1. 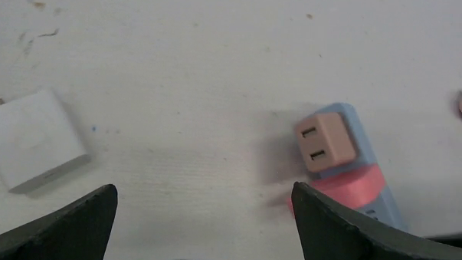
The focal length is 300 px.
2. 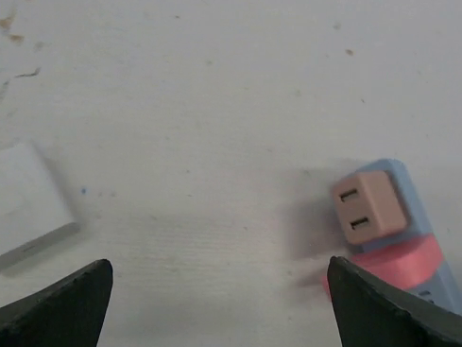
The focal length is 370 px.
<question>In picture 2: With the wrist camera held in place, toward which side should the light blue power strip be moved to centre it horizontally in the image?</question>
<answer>Left.</answer>
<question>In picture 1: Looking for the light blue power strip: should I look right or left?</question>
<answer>Right.</answer>
